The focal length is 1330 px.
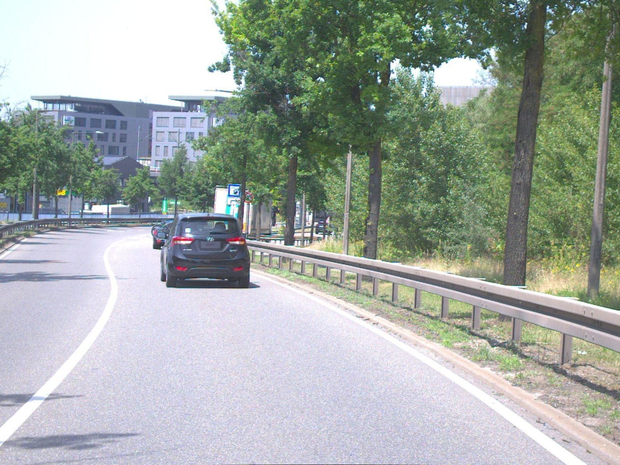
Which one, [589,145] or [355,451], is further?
[589,145]

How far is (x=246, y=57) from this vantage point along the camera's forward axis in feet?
131

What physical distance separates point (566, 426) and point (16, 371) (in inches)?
231

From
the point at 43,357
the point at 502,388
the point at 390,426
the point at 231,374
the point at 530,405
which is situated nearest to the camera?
the point at 390,426

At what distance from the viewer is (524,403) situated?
10.6 meters

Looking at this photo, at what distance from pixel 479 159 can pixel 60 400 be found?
3615 centimetres

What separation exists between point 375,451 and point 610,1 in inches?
377

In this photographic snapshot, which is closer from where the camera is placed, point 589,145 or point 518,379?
point 518,379

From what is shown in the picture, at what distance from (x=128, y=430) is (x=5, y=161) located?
5622cm

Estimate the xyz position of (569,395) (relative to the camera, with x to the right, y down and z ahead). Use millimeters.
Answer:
(2108, 1320, 10792)

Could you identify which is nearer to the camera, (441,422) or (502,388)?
(441,422)

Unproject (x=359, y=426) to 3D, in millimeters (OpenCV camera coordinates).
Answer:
(353, 1396, 9599)

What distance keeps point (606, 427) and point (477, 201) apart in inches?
1339

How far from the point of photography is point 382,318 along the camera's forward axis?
19116 millimetres

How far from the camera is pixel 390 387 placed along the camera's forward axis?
11.7m

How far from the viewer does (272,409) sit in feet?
34.1

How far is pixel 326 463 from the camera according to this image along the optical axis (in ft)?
26.7

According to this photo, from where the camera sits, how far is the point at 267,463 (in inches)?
320

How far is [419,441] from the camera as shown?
29.5 ft

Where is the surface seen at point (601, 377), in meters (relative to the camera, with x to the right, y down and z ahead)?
(2.66, 1.32, 12.14)

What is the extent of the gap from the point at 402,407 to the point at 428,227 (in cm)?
3723

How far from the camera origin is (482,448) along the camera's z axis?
877cm

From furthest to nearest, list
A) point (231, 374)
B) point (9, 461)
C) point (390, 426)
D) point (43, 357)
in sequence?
point (43, 357), point (231, 374), point (390, 426), point (9, 461)
